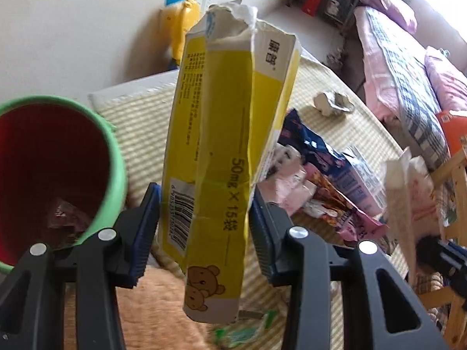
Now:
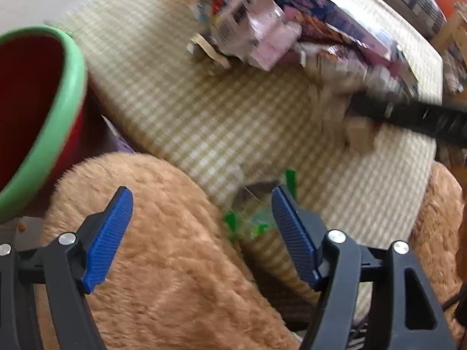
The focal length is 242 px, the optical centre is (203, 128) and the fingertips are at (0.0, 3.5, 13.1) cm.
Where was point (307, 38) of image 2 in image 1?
[317, 196]
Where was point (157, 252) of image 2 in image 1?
out of view
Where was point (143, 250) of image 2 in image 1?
[163, 348]
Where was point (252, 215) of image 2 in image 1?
[235, 330]
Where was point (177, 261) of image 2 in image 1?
out of view
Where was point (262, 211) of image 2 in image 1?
[244, 328]
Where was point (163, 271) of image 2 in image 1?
out of view
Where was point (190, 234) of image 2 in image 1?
[193, 340]
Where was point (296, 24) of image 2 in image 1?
[312, 184]
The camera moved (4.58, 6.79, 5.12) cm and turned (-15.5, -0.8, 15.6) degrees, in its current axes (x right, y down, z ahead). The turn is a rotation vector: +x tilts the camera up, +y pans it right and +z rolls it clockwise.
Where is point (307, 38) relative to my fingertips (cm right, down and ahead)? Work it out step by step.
In image 1: (317, 196)
Lens distortion: too large to triangulate
Depth ≈ 23.3 cm
Right of the camera ≈ 11.4 cm
Down from the camera ≈ -9.9 cm
Offset = (right, down, depth) − fingertips = (11.4, -9.9, 23.3) − (0.0, 3.5, 13.1) = (11.4, -13.4, 10.2) cm
Would closing now pinch that exact spot? no
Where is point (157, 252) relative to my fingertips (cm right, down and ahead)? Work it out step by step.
In image 1: out of view, so can't triangulate
Depth ≈ 12.1 cm
Right of the camera ≈ -2.6 cm
Down from the camera ≈ 7.0 cm
Offset = (right, down, depth) − fingertips = (-2.6, 7.0, 12.1) − (0.0, 3.5, 13.1) = (-2.6, 3.5, -1.0) cm
Would closing now pinch that exact spot? no
